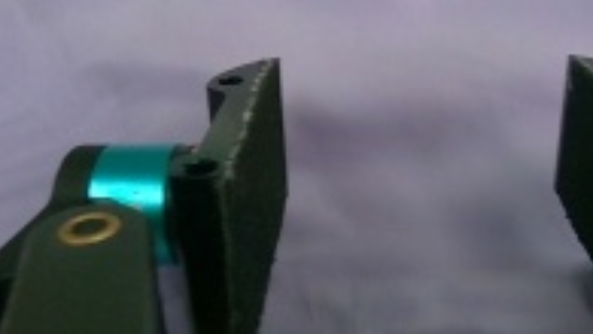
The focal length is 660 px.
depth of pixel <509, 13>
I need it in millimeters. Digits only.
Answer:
147
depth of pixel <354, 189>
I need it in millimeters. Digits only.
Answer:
122
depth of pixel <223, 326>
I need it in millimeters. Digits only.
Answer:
79
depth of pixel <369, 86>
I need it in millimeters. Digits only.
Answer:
139
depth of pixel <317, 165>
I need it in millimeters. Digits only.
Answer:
128
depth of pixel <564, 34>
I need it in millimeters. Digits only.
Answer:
142
